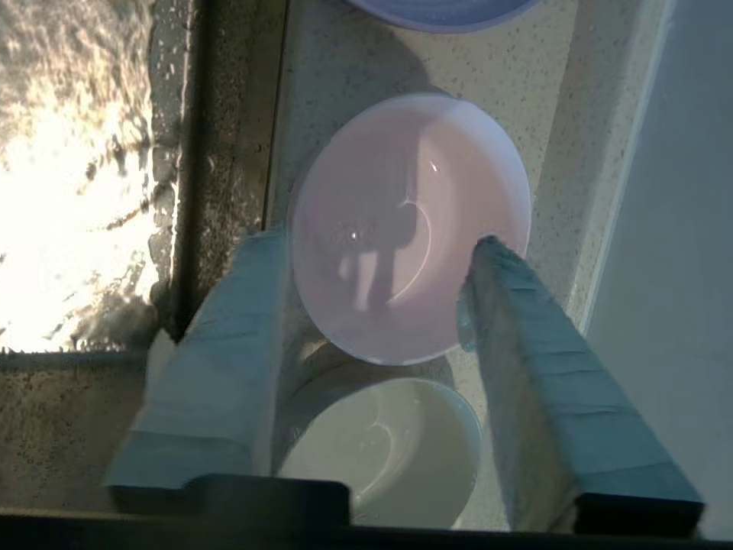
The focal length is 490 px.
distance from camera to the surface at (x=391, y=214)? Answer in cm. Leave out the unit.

26.3

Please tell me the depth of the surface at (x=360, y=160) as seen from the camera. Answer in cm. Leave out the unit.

24.6

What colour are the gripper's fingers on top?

light blue-green

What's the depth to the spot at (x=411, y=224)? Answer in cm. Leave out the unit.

27.0

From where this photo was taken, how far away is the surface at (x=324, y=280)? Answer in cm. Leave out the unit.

25.0

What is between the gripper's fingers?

a pink bowl

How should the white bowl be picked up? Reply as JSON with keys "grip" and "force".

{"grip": "pinch the rim", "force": "gentle"}

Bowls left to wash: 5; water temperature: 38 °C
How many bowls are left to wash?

5 bowls

